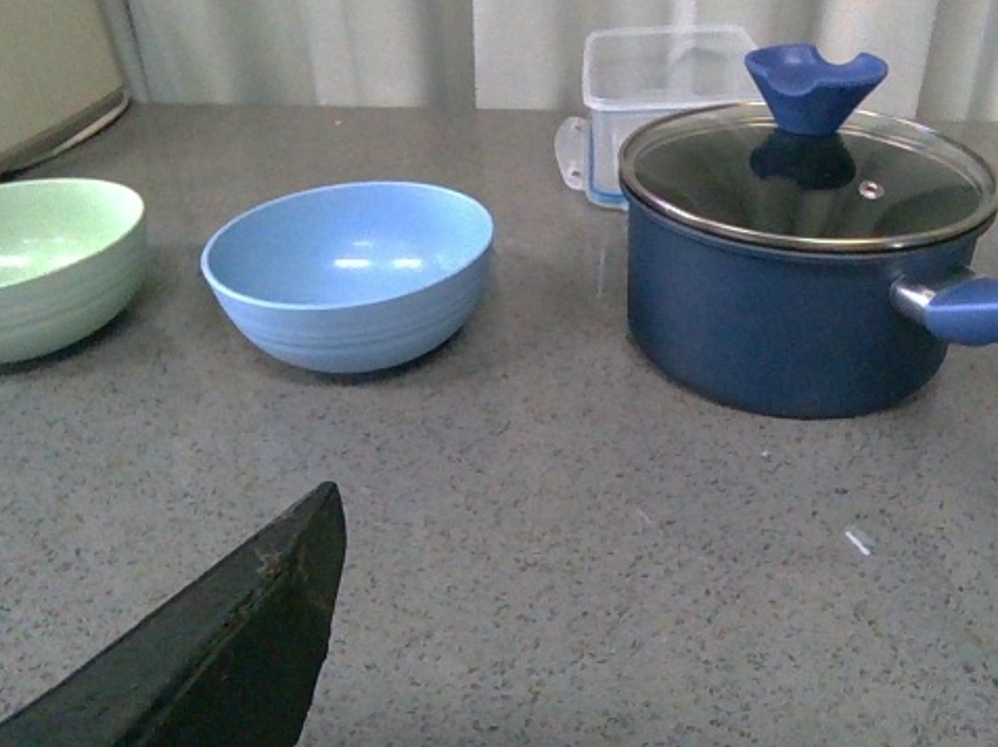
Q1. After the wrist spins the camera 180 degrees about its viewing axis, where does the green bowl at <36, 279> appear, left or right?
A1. right

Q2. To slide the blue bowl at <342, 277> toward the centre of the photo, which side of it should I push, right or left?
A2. left

